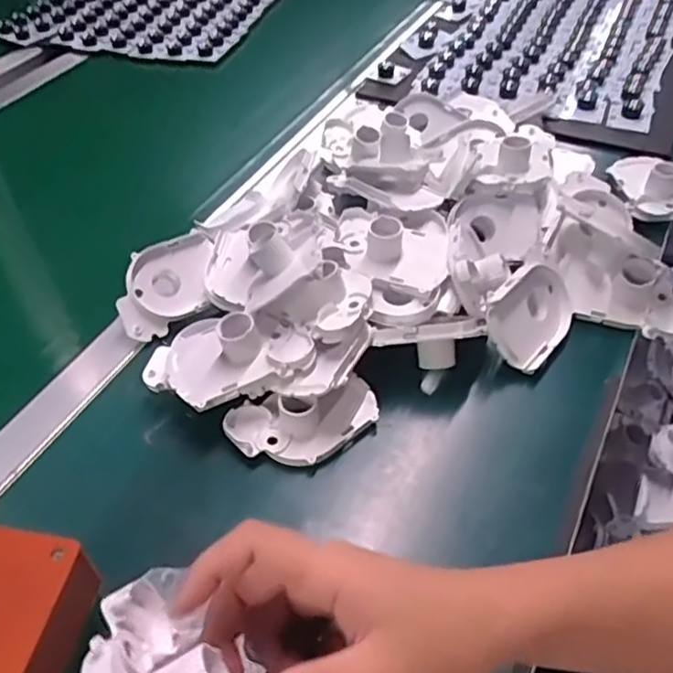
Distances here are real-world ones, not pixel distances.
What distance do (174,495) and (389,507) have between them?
0.146 m

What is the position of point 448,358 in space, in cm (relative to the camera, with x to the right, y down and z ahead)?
(8.2, 1.7, 48.6)

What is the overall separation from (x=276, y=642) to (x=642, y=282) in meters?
0.401

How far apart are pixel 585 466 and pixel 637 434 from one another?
29.6 centimetres

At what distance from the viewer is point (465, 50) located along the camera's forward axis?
0.851 metres

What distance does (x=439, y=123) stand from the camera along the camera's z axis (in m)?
0.688

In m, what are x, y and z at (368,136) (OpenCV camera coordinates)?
(0.029, -0.186, 0.624)

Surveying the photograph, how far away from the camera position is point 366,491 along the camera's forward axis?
1.421 ft

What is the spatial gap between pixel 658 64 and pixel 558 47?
11.8cm

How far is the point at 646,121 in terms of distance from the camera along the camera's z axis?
2.419 ft

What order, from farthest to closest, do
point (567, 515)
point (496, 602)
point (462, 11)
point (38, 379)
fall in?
point (38, 379) → point (462, 11) → point (567, 515) → point (496, 602)

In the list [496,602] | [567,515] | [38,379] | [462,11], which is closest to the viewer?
[496,602]

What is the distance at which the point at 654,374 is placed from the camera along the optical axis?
29.84 inches

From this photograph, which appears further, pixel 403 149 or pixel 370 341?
pixel 403 149

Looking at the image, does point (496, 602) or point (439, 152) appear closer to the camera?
point (496, 602)

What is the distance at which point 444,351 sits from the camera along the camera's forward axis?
48.1 centimetres

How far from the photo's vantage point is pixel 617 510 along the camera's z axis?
61.9cm

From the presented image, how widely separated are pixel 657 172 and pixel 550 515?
0.371 m

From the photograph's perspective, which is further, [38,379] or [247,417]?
[38,379]

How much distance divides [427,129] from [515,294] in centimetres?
26.6

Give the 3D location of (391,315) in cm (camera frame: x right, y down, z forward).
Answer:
(4.0, -1.5, 48.7)

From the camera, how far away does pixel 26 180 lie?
3.211 ft

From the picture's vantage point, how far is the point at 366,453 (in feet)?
1.511
